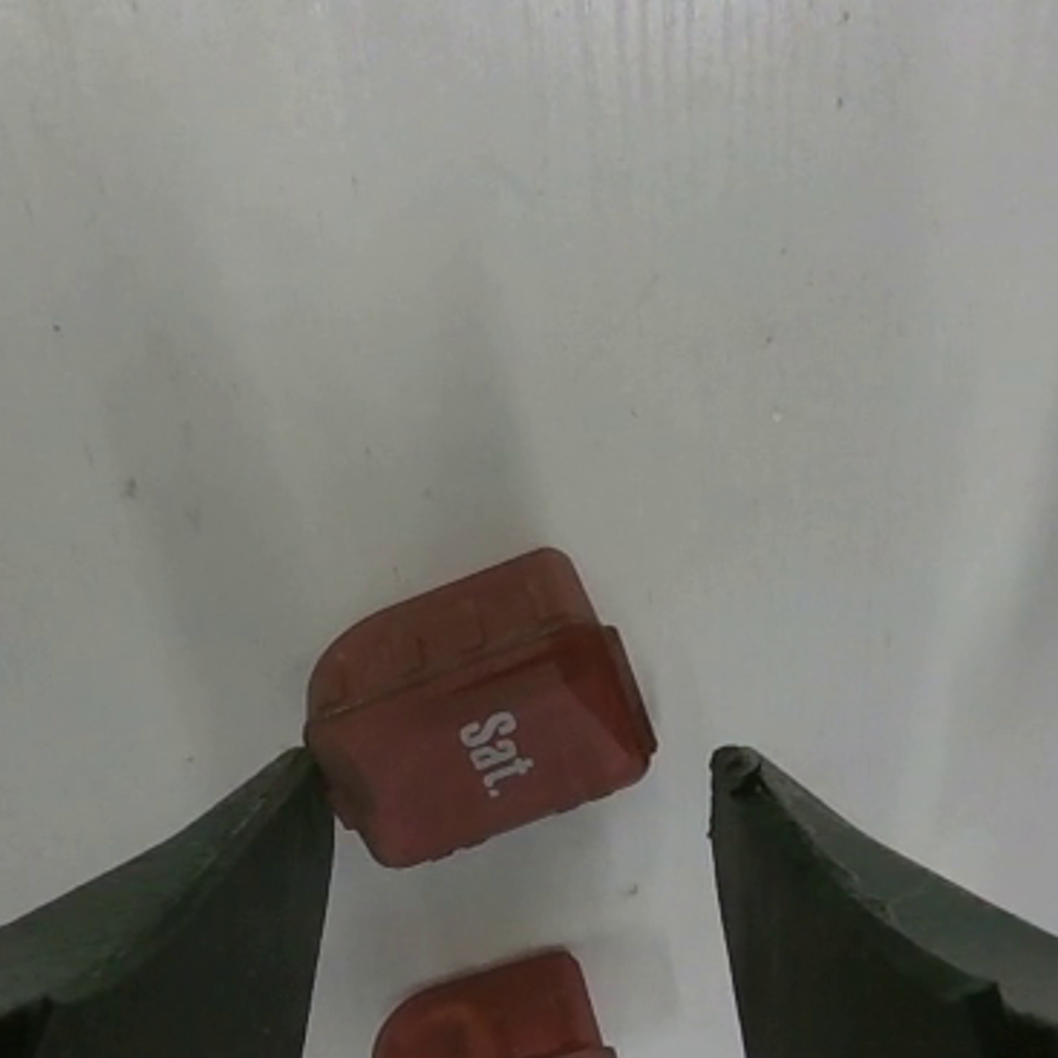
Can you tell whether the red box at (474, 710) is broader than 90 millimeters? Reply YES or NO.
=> NO
